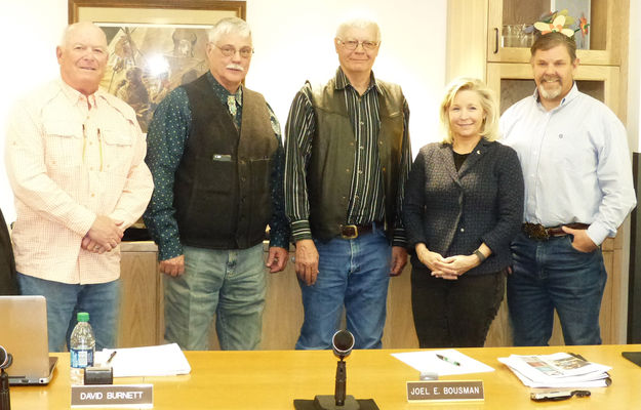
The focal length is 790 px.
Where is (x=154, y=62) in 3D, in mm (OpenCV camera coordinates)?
(-937, -807, 4430)

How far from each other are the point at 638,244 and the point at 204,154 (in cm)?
210

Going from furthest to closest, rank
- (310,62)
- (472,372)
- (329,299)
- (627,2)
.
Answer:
(310,62)
(627,2)
(329,299)
(472,372)

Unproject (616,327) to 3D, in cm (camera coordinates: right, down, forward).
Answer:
(143, 59, 378)

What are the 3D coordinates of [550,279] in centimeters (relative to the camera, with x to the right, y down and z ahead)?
(93, 30, 317)

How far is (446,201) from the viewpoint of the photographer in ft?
9.87

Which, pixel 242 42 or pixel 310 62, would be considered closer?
pixel 242 42

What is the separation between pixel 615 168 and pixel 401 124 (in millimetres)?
871

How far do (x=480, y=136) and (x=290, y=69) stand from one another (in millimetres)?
1732

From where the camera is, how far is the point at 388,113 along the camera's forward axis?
3182 mm

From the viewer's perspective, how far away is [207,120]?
9.77 feet

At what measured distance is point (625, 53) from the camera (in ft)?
12.7

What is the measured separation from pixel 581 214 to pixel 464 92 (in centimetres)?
68

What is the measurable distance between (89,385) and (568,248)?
203 centimetres

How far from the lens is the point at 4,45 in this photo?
4418 mm

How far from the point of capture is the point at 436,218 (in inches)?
119

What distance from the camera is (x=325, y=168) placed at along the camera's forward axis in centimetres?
309

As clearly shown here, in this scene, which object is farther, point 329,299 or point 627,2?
point 627,2

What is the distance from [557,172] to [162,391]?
194 cm

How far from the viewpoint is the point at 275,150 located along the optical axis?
312cm

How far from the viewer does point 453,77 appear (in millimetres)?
4457

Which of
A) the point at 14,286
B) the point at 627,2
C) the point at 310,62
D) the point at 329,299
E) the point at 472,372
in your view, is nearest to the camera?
the point at 472,372

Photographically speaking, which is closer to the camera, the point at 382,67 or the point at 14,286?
the point at 14,286
